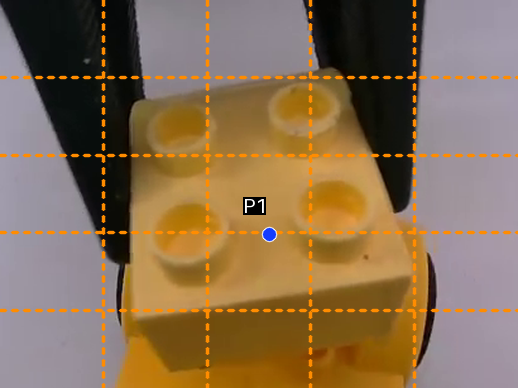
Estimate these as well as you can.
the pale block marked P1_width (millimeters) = 32
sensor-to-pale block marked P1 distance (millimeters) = 59
